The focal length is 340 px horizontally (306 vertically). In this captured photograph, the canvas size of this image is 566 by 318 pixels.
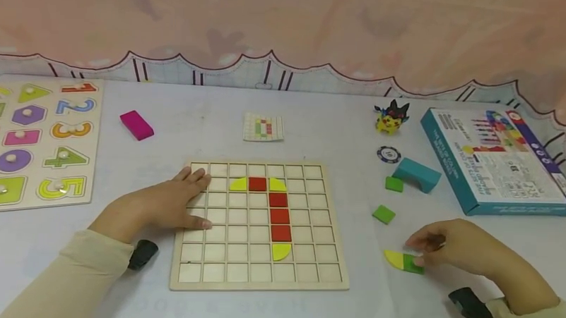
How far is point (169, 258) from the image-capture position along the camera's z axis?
40.9 centimetres

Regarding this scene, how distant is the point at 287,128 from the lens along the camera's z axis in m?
0.604

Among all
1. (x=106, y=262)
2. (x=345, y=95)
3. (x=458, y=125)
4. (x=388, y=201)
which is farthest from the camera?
(x=345, y=95)

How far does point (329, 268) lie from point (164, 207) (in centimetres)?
22.7

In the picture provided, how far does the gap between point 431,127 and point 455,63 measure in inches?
5.28

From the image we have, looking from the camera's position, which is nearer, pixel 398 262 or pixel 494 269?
pixel 494 269

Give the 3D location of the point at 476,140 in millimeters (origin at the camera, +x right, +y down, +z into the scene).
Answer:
(318, -32, 596)

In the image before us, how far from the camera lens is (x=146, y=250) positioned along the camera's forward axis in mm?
393

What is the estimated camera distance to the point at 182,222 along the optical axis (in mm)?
406

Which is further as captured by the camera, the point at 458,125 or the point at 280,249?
the point at 458,125

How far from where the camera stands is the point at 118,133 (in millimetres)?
539

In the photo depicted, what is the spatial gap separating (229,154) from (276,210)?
0.440ft

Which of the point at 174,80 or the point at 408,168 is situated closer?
the point at 408,168

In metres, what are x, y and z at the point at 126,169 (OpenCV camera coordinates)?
(-0.240, 0.018, 0.497)

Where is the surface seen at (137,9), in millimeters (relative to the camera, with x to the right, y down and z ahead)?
(-220, -249, 511)

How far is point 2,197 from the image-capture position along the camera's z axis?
420 mm

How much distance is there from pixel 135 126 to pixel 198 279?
29.7cm

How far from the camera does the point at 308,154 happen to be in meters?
0.569

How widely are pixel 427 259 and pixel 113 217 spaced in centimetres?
37.9

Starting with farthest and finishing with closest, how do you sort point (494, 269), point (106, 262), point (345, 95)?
1. point (345, 95)
2. point (494, 269)
3. point (106, 262)

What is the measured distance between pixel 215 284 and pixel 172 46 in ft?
1.420

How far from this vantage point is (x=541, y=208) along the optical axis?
1.742 ft

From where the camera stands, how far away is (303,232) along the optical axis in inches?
18.27
